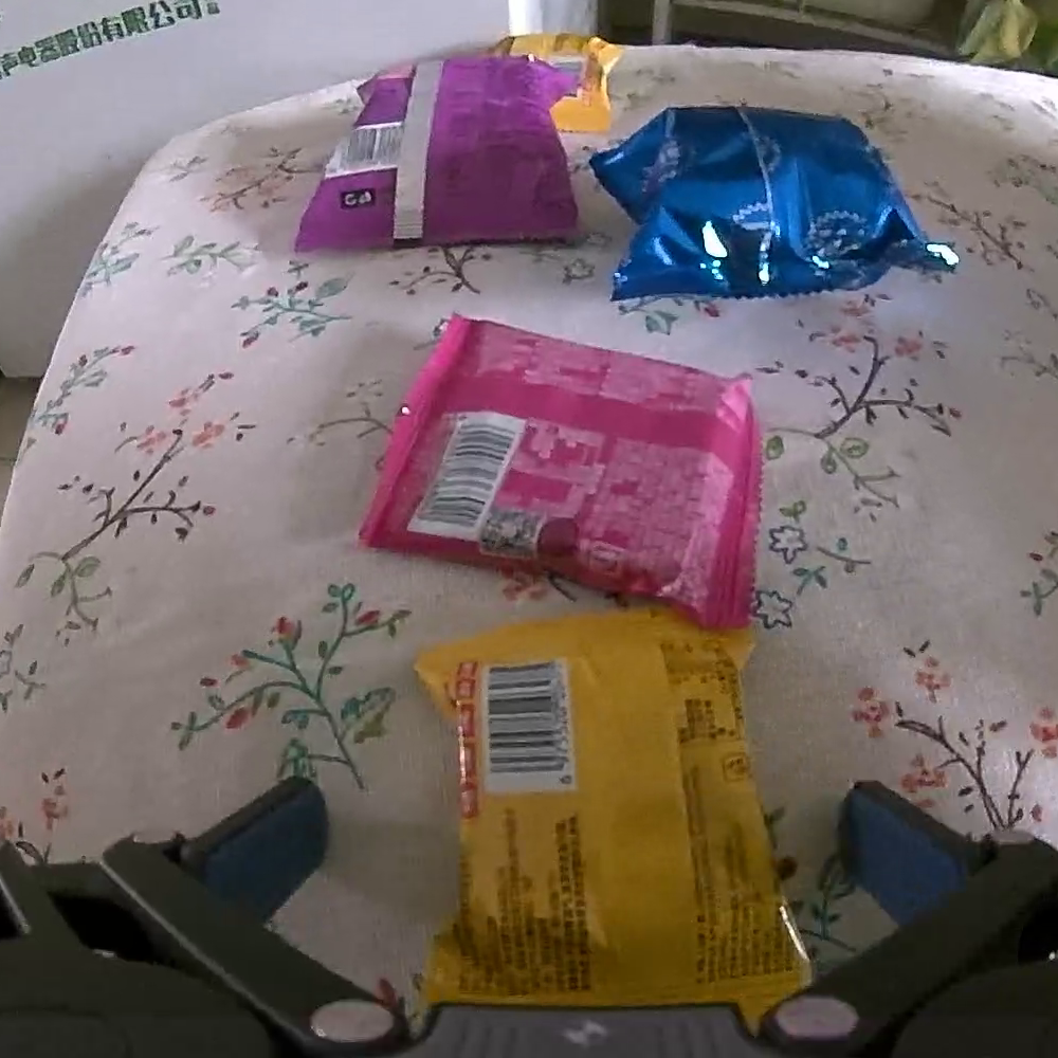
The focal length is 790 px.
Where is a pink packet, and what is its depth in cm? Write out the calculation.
Pixel: (596, 467)
Endpoints: (397, 423), (757, 509)
Span in the image = √((757 − 397)² + (509 − 423)²) = 370 px
Physical span ≈ 8.7 cm
Depth = focal length × physical span / span in the image = 790 × 8.7 / 370 = 18.6 cm
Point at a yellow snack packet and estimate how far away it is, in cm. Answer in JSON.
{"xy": [614, 844], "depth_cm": 12.9}
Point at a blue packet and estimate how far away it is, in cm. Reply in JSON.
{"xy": [743, 200], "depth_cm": 17.1}
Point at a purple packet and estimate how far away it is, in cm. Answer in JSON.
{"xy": [455, 152], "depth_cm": 22.6}
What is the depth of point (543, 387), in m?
0.182
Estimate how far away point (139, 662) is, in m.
0.162
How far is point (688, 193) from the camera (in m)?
0.171
